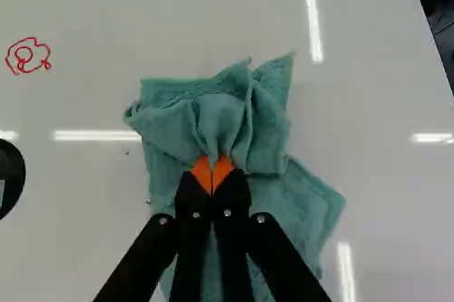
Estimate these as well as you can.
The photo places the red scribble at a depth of 25.1 cm.
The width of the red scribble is 5.6 cm.
